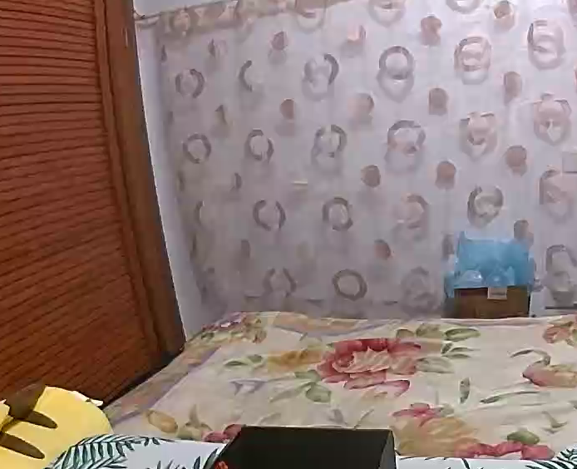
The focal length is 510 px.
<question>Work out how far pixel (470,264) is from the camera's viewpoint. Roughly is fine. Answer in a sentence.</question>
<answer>The range from the camera to pixel (470,264) is 2.1 m.</answer>
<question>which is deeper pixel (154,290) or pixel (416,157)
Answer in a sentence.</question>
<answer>Checking pixel (154,290) against pixel (416,157), the farther from the camera turns out to be pixel (416,157).</answer>
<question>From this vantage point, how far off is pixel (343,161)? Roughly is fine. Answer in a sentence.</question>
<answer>The distance between the camera and pixel (343,161) comes out to 2.2 m.</answer>
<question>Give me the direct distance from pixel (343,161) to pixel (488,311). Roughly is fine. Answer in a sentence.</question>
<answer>Measured in 3D, the distance from pixel (343,161) to pixel (488,311) is 0.9 m.</answer>
